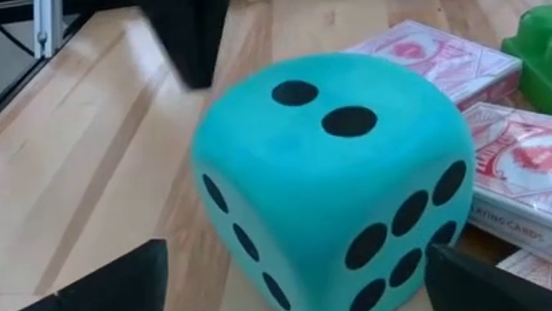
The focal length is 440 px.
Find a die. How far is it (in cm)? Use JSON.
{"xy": [331, 191], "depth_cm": 12.2}
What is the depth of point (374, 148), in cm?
12.7
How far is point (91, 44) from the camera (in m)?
0.436
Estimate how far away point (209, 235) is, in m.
0.223
